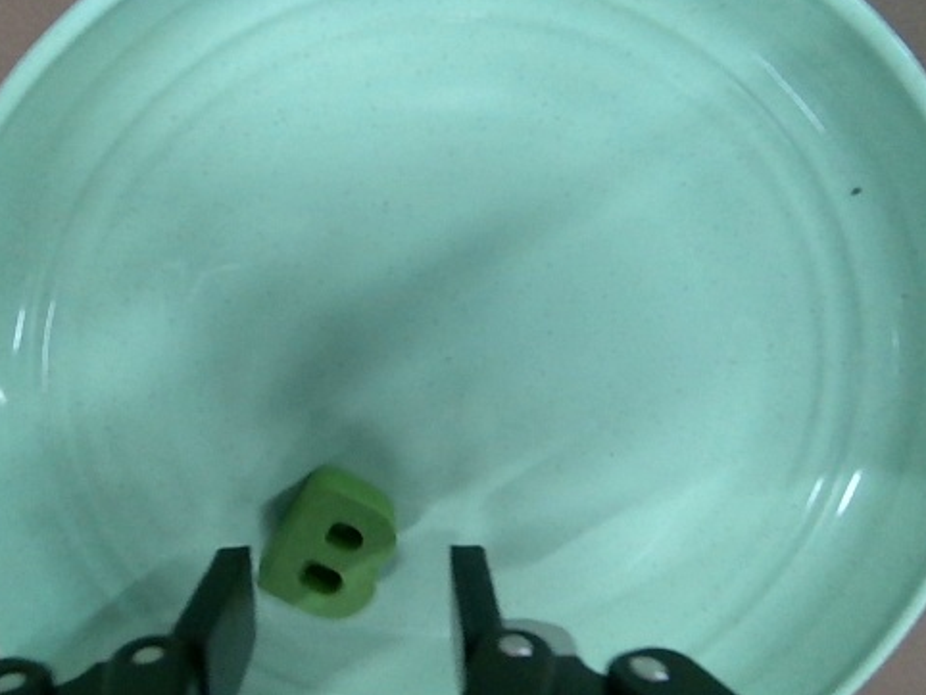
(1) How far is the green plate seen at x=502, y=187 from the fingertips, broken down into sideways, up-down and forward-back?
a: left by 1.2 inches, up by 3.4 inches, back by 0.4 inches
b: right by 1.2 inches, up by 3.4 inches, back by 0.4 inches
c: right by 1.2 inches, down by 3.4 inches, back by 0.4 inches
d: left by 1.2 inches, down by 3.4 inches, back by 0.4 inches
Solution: b
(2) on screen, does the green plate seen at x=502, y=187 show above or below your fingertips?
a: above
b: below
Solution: a
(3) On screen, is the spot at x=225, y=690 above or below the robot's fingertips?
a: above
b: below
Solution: b
